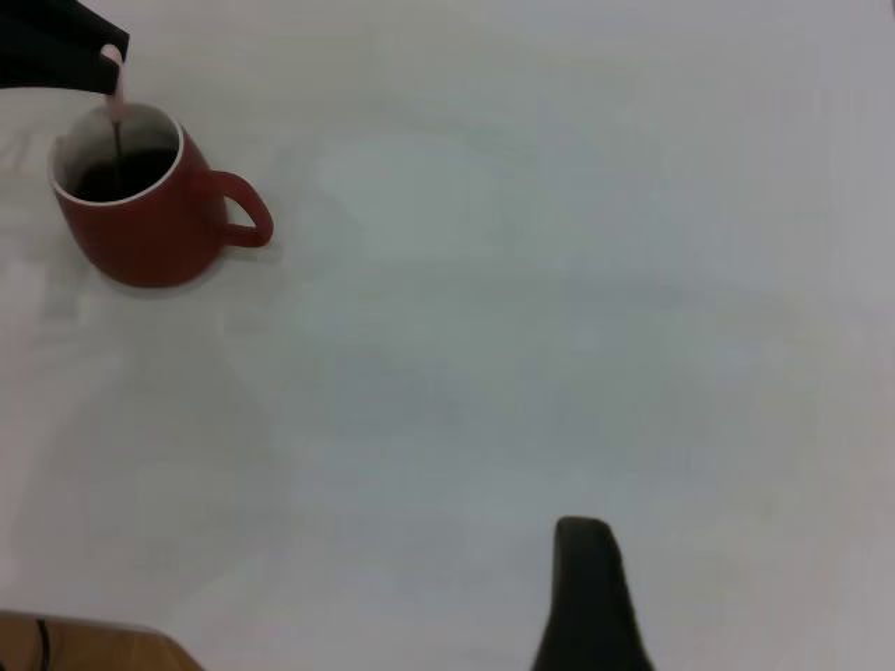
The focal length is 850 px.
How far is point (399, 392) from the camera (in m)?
0.53
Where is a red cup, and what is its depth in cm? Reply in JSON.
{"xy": [160, 236], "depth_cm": 52.6}
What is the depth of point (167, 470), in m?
0.51
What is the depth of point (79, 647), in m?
0.46
